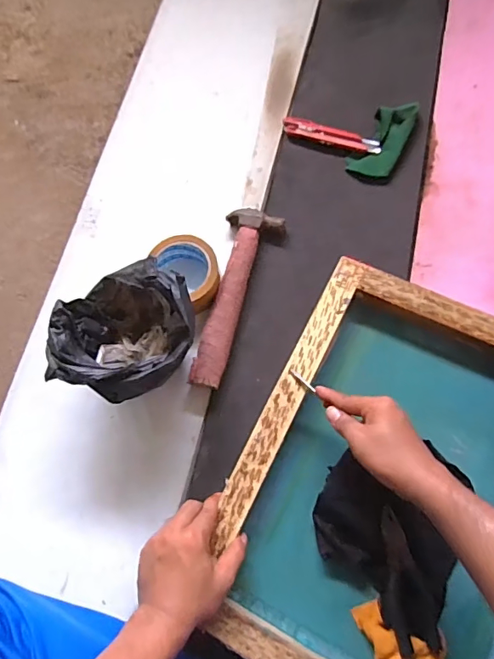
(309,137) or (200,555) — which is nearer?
(200,555)

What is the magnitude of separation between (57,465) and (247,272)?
1.170 ft

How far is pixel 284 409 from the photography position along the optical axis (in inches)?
23.09

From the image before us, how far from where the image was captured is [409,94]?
73.4 centimetres

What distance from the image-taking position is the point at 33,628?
18.30 inches

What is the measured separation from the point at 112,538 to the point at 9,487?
15.1cm

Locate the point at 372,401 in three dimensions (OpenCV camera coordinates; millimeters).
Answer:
(134, 77, 521)

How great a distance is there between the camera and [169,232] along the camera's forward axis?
2.360ft

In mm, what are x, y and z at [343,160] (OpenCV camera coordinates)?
(141, -249, 727)

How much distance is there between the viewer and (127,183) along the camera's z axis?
0.744m

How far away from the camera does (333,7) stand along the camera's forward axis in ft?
2.573

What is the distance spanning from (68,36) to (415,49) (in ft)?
1.900

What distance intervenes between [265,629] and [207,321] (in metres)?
0.369

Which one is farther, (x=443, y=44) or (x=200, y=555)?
(x=443, y=44)

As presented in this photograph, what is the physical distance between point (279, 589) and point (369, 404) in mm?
241

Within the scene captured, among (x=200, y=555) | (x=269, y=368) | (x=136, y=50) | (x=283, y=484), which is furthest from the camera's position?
(x=136, y=50)

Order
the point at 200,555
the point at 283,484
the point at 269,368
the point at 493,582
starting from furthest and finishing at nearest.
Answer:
the point at 269,368, the point at 283,484, the point at 200,555, the point at 493,582

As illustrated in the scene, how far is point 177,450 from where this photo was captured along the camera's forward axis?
0.619m

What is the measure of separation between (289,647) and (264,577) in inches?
2.98

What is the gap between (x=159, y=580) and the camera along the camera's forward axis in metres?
0.488

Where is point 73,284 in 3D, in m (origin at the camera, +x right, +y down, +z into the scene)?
(-0.252, -0.065, 0.701)

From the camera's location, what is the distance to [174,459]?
2.020 ft

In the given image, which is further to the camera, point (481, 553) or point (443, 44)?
point (443, 44)
